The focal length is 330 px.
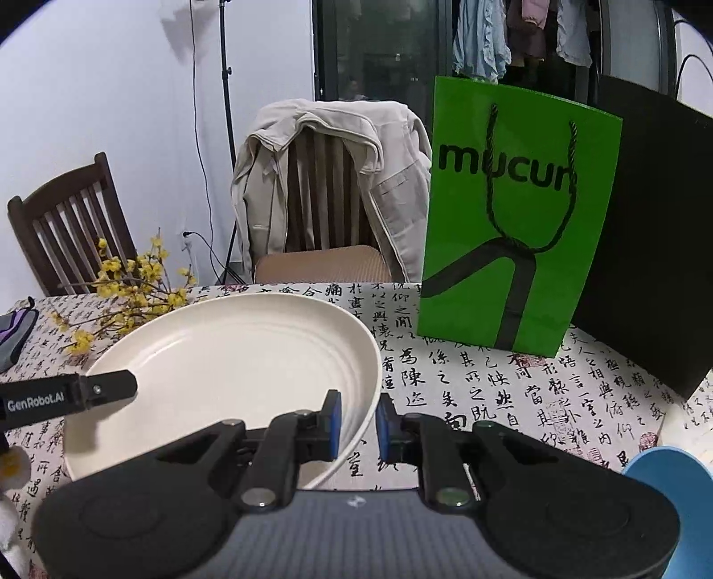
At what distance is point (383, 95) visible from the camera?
4.723 ft

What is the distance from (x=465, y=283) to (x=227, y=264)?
1608mm

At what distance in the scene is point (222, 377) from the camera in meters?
0.195

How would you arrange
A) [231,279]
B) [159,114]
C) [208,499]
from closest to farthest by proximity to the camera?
1. [208,499]
2. [159,114]
3. [231,279]

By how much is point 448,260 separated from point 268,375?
0.690 feet

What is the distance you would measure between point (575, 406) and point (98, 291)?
0.505m

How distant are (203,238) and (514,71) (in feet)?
9.709

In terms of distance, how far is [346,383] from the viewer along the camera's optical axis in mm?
177

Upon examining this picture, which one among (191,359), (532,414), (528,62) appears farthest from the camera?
(528,62)

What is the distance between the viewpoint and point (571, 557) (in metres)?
0.033

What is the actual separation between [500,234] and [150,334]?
30.5 cm

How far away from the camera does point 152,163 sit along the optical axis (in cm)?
104.9

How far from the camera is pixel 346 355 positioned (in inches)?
7.52

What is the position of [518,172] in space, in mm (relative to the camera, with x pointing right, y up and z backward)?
(138, 128, -239)

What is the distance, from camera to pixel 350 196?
3.235 feet

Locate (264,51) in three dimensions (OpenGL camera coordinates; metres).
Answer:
(-0.427, 1.242, -1.096)

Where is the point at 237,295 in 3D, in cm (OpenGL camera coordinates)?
(-8.7, 1.9, -23.1)

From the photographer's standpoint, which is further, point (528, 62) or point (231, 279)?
point (528, 62)

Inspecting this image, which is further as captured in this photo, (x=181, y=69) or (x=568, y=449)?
(x=181, y=69)

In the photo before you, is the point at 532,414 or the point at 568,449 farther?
the point at 532,414

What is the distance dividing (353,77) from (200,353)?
5.674ft

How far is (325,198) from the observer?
0.998 metres

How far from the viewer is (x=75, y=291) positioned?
682 millimetres
